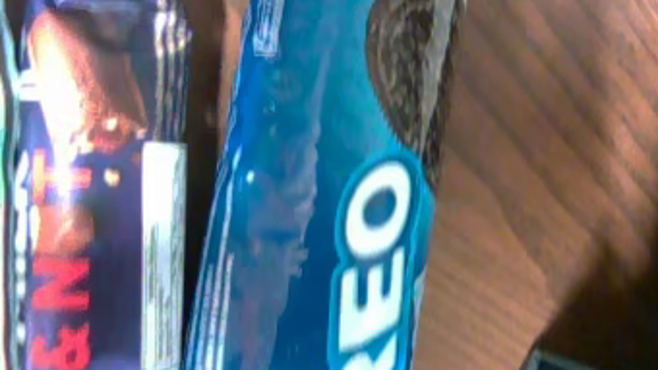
Estimate depth: pixel (95, 41). Measure in millimeters. Number only.
Answer:
108
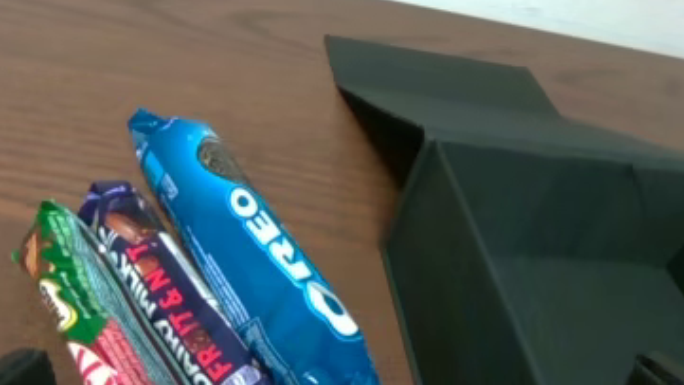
Estimate depth: pixel (258, 33). Measure in millimeters. Number only.
Answer:
500
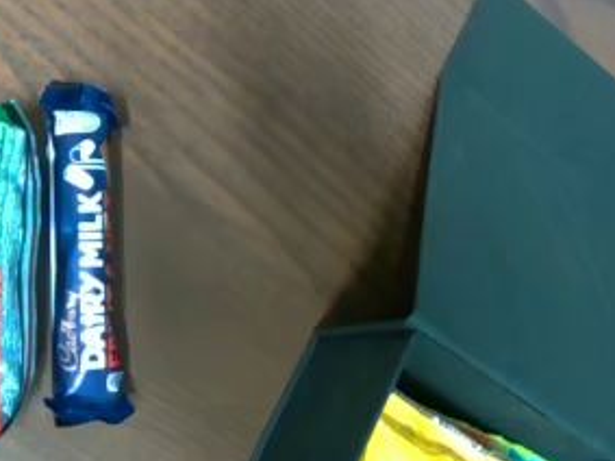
Estimate depth: pixel (198, 307). Measure in millimeters. Number only.
Answer:
329
